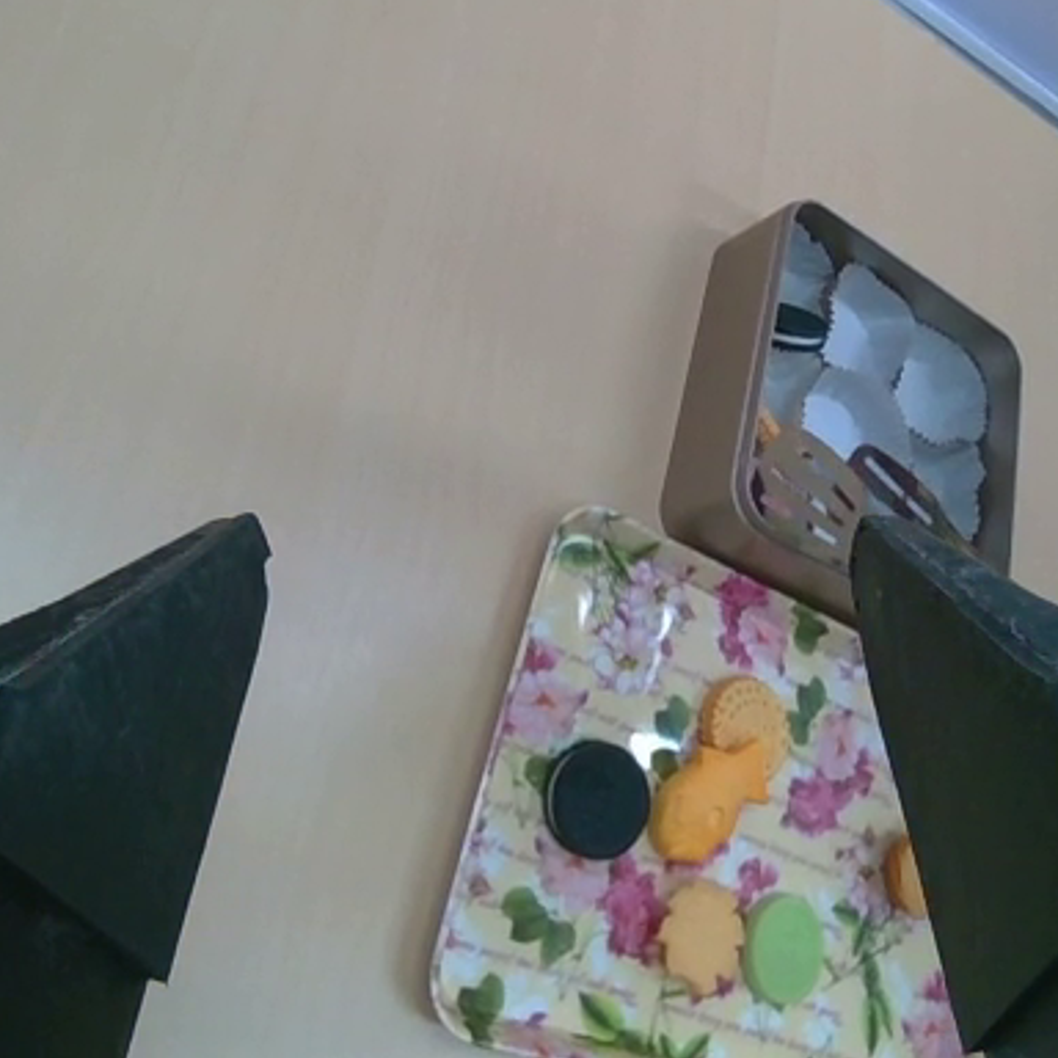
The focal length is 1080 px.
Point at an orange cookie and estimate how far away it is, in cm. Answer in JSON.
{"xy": [698, 932], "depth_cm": 44.2}
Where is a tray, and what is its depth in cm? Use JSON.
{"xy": [546, 960], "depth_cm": 41.8}
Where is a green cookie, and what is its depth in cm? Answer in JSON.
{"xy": [786, 938], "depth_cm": 47.3}
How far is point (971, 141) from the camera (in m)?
0.752
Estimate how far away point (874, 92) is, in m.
0.701
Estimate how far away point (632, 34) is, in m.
0.584
